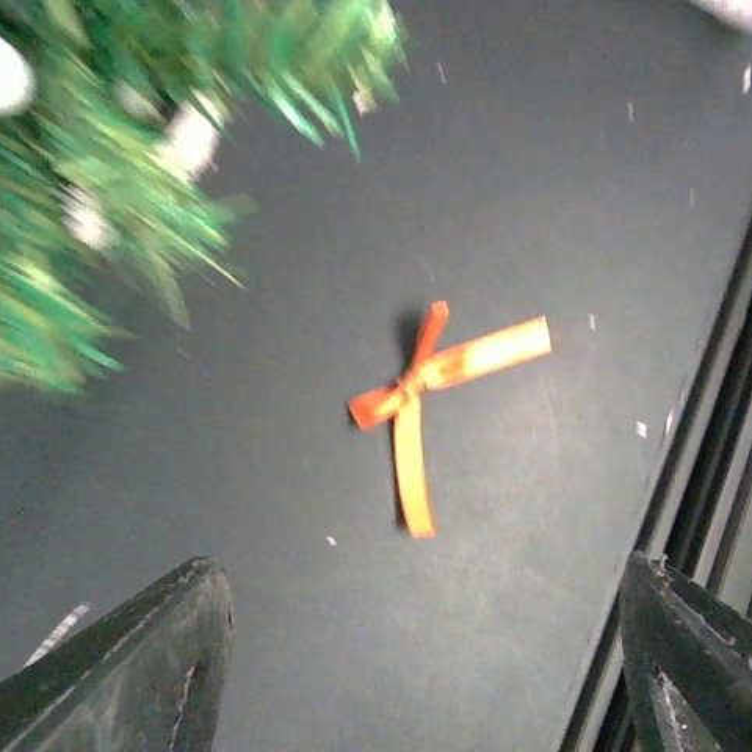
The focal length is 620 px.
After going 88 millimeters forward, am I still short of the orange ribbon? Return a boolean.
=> true
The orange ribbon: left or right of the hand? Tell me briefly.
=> The orange ribbon? right.
